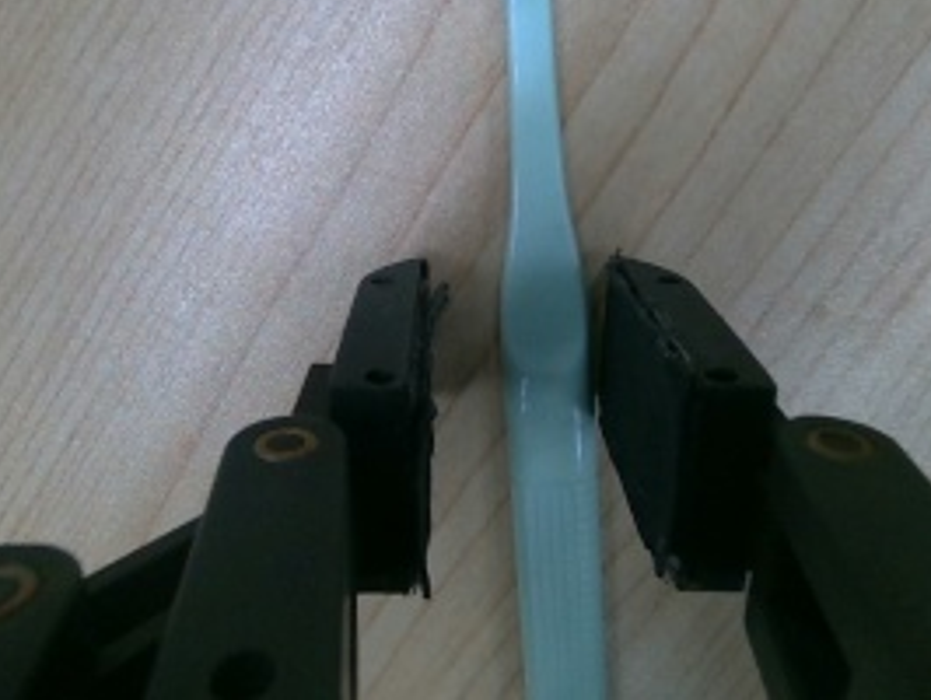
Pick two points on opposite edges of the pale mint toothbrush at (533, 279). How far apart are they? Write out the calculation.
Actual size ≈ 1.1 cm
Endpoints: (502, 281), (582, 278)
Size in pixels = √((582 − 502)² + (281 − 278)²) = 80 px
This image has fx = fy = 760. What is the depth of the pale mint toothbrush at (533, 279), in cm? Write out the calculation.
Depth = focal length × actual size / size in pixels = 760 × 1.1 / 80 = 10.5 cm
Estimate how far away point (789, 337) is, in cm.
10.9
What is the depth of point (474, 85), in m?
0.103
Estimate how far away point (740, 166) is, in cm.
10.3
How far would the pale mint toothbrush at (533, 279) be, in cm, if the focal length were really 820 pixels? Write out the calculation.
Depth = focal length × actual size / size in pixels = 820 × 1.1 / 80 = 11.3 cm
